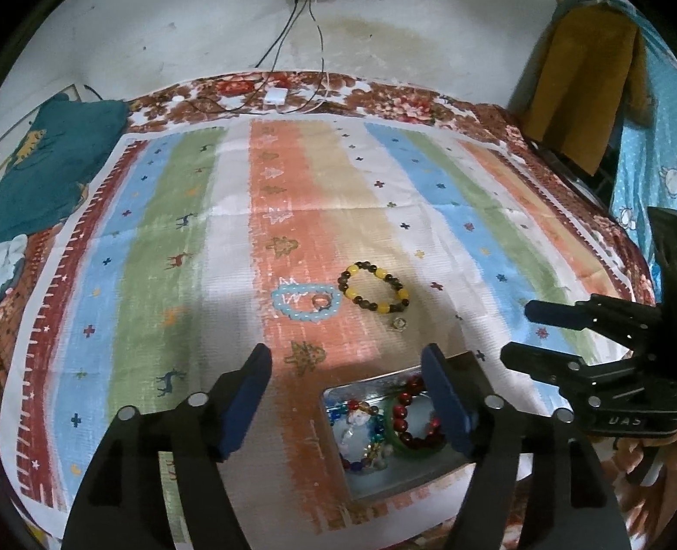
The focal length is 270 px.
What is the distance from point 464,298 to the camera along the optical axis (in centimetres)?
32.9

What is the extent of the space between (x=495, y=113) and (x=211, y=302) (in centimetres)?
133.3

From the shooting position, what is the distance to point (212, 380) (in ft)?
0.72

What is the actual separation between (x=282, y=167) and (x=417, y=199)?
26.1 cm

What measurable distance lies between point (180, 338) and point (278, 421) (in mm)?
132

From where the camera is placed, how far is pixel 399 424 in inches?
8.20

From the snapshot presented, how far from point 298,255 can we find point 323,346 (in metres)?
0.13

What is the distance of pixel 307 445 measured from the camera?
19.8 centimetres

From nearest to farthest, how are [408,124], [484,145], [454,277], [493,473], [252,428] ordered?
[493,473]
[252,428]
[454,277]
[408,124]
[484,145]

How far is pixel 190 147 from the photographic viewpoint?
493 mm

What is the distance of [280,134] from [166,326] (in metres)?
0.51

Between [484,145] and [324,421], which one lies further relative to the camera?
[484,145]

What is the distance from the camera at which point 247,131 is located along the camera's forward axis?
0.56 meters

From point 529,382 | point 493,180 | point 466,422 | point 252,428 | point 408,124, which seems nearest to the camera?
point 466,422

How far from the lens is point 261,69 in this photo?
753 millimetres

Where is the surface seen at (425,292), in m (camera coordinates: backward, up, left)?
(-0.330, -0.022, -0.112)

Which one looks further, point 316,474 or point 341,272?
point 341,272

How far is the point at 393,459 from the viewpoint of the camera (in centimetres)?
19.3

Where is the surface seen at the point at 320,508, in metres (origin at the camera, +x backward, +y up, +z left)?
(-0.158, -0.194, 0.017)

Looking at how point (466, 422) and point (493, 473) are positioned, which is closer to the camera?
point (493, 473)

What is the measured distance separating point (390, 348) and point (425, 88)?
116.6 centimetres

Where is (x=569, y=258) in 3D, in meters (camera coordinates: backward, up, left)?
(-0.463, 0.046, -0.558)

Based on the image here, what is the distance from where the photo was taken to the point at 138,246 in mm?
304
